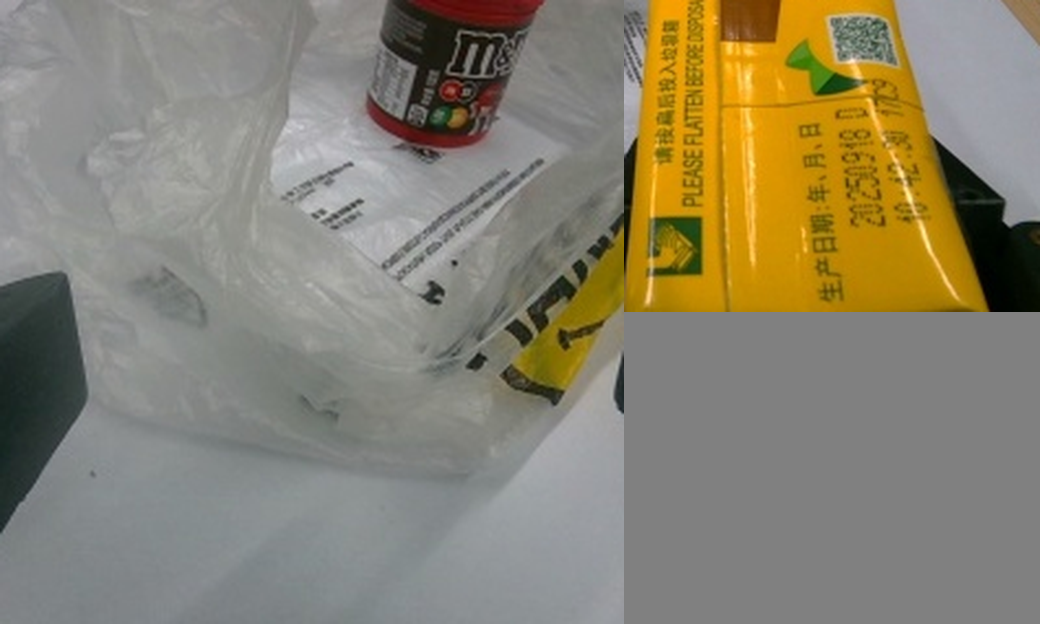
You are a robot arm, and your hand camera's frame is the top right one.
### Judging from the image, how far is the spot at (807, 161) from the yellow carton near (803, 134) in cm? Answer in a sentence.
The vector from the spot at (807, 161) to the yellow carton near (803, 134) has a length of 0.5 cm.

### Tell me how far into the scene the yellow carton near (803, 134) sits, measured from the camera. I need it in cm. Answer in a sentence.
The distance from the camera to the yellow carton near (803, 134) is 7.6 cm.

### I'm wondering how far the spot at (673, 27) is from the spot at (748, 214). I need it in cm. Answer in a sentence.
The actual distance between the spot at (748, 214) and the spot at (673, 27) is close to 3.9 cm.

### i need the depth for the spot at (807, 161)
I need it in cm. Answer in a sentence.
The spot at (807, 161) lies at roughly 7.4 cm from the camera.

